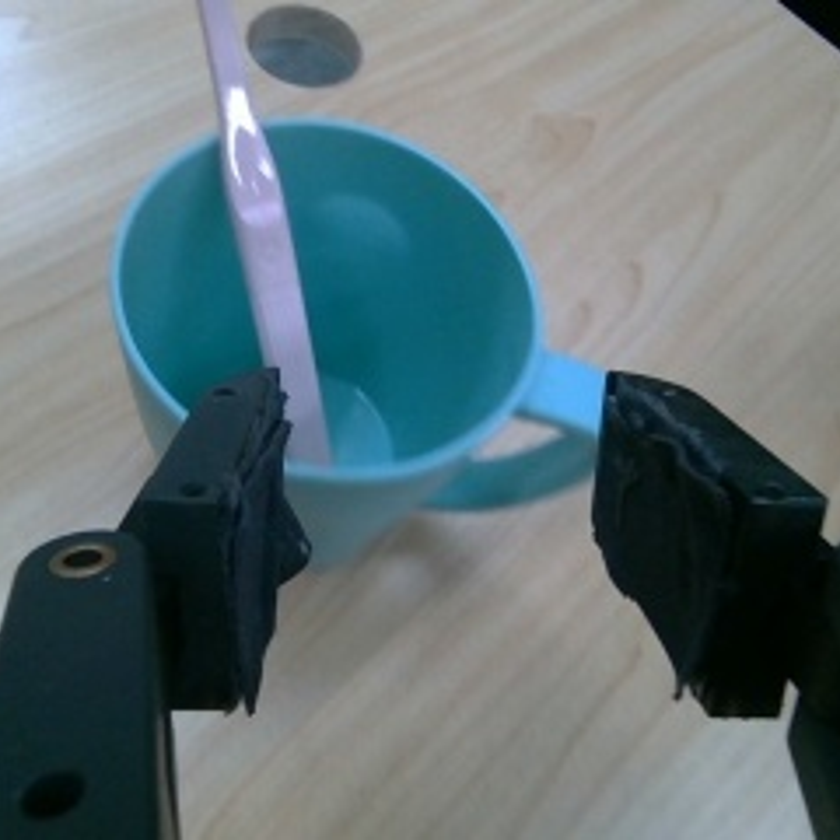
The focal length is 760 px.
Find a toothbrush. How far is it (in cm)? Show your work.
Location: (250, 176)
Edges: (235, 238), (290, 226)
Size in pixels = sqrt((290 - 235)**2 + (238 - 226)**2) = 56 px
Real size ~ 1.3 cm
Depth = focal length * real size / size in pixels = 760 * 1.3 / 56 = 17.6 cm
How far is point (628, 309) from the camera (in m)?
0.302
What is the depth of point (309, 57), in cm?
32.9
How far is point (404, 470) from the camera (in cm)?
14.0
